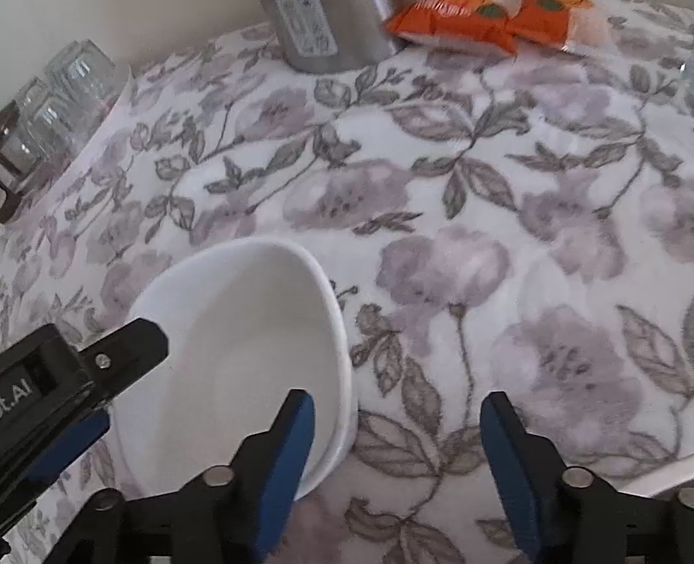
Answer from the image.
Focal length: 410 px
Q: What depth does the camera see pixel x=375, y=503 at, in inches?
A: About 6.4 in
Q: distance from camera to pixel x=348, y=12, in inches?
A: About 9.9 in
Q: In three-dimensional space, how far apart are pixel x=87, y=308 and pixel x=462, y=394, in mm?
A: About 279 mm
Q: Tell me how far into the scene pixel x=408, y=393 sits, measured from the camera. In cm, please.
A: About 17.9 cm
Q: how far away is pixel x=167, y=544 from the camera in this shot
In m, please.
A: About 0.065 m
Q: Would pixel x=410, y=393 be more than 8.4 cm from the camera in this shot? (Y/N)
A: Y
